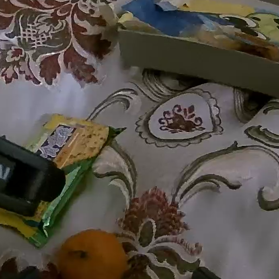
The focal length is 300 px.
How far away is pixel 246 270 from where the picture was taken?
6.29 inches

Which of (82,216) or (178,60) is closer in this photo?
(82,216)

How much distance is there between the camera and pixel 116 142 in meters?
0.22

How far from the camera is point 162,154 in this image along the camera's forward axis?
0.643 ft

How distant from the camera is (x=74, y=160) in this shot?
20.4 cm

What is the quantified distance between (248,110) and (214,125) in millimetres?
42

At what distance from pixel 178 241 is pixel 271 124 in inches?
4.47

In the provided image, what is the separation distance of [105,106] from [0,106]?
95 mm

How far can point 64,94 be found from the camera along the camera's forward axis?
0.27 metres

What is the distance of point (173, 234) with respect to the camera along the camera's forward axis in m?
0.17

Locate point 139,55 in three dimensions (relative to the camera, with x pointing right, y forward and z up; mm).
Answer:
(1, 271, 78)

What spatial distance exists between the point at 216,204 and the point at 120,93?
0.487 ft

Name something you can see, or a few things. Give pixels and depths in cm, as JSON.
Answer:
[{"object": "small orange", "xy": [93, 261], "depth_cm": 14.2}]

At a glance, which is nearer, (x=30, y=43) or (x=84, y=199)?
(x=84, y=199)

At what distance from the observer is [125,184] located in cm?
19.4

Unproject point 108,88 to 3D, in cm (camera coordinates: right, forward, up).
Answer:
(-2.9, 28.7, 5.0)

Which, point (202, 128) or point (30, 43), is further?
point (30, 43)

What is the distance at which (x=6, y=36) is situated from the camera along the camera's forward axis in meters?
0.27
